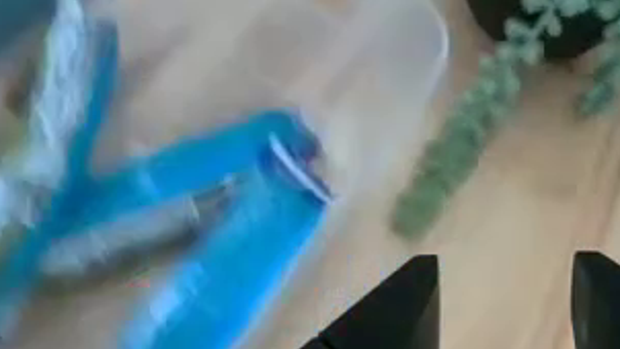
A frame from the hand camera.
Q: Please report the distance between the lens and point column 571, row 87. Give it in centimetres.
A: 31.1
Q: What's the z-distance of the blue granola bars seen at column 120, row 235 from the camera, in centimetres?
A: 23.6
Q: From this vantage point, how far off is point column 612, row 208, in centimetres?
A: 28.3
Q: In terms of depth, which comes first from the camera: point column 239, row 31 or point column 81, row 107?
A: point column 81, row 107
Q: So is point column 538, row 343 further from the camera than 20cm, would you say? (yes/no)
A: Yes
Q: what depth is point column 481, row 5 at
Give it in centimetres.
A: 30.2
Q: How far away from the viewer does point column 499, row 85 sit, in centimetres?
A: 27.5
